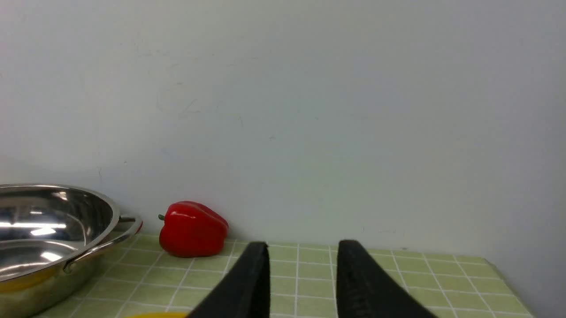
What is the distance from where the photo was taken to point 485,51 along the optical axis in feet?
1.665

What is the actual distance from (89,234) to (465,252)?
0.537 meters

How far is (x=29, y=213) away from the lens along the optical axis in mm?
556

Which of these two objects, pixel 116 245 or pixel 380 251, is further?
pixel 380 251

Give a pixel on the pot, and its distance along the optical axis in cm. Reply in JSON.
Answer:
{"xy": [44, 230], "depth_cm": 55.5}

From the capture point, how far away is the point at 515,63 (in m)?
0.511

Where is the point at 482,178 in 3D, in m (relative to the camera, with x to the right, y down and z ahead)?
(0.268, 0.017, 0.566)

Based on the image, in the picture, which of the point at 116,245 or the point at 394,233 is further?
the point at 394,233

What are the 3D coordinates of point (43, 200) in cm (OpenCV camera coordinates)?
(-34.4, 4.8, 56.0)

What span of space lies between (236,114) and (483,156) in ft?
1.131

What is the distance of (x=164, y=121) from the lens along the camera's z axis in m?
0.562

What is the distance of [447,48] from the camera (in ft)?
1.667

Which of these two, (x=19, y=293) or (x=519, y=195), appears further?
(x=519, y=195)

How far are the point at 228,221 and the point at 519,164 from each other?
1.385 feet

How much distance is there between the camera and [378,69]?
0.521 m

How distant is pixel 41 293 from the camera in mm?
406

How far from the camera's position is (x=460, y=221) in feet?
1.937

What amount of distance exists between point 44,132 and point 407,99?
1.666 ft
